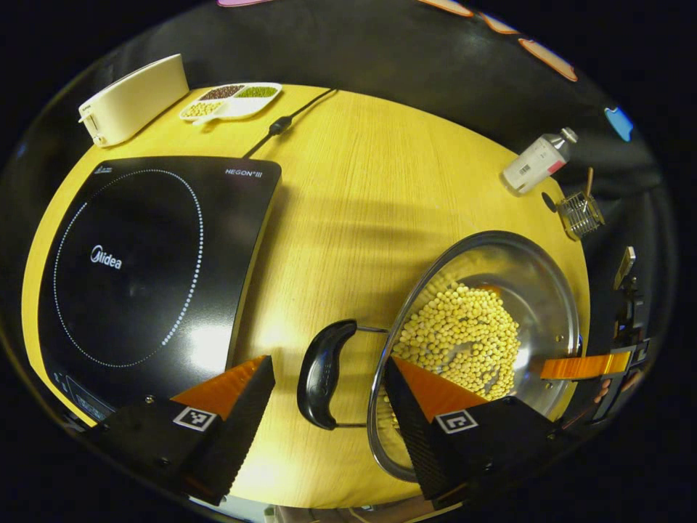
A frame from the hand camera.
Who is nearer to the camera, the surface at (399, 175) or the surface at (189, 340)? surface at (189, 340)
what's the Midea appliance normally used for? Heating pots and pans for cooking.
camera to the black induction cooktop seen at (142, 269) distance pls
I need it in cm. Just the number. 12.6
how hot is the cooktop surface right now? Can't tell from a photo.
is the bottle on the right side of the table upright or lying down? It looks upright, tilted only by the lens distortion.
